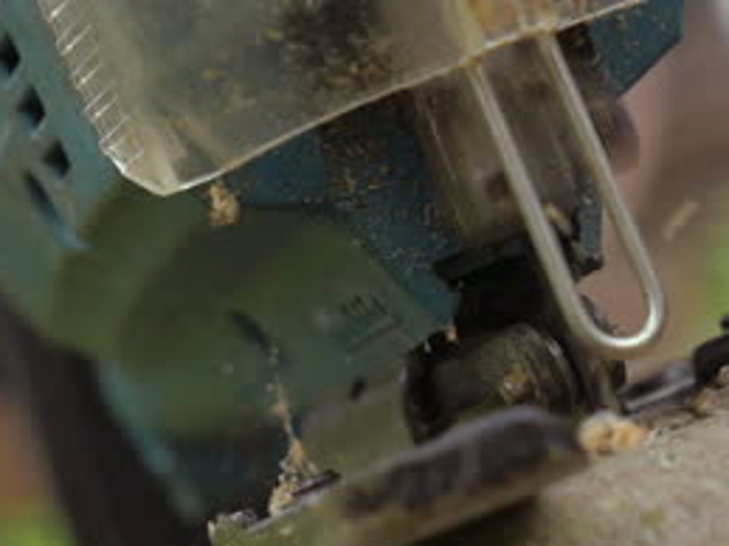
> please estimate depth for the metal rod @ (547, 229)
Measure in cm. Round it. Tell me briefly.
Seen from the camera, the metal rod @ (547, 229) lies at a depth of 23 cm.
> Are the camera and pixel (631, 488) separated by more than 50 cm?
No
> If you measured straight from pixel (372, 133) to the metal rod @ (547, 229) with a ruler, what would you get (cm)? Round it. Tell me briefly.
Measured point to point, pixel (372, 133) and the metal rod @ (547, 229) are 3 cm apart.
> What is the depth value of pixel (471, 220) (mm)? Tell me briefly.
Looking through the camera, pixel (471, 220) is about 245 mm away.
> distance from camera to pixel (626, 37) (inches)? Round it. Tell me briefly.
The camera sees pixel (626, 37) at a depth of 10 in.
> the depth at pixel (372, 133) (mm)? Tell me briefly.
Pixel (372, 133) is at a depth of 246 mm.
